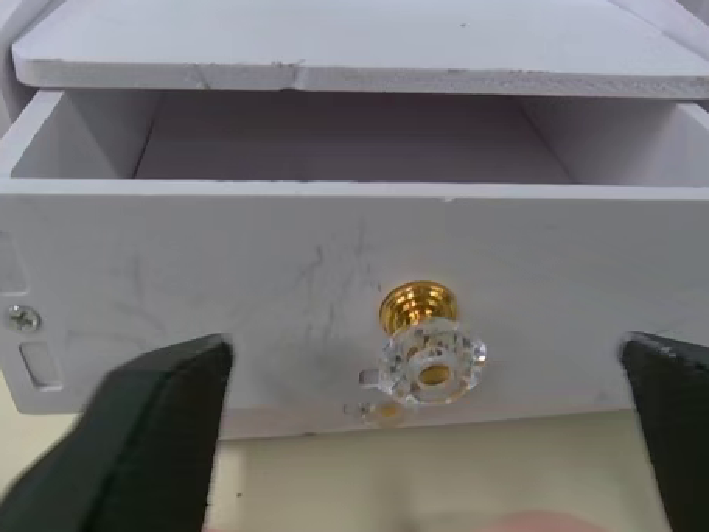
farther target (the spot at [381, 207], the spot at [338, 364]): spot at [338, 364]
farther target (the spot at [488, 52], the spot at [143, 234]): spot at [488, 52]
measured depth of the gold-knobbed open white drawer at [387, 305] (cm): 11
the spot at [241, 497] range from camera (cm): 17
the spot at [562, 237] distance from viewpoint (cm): 10
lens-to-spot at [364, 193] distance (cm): 10
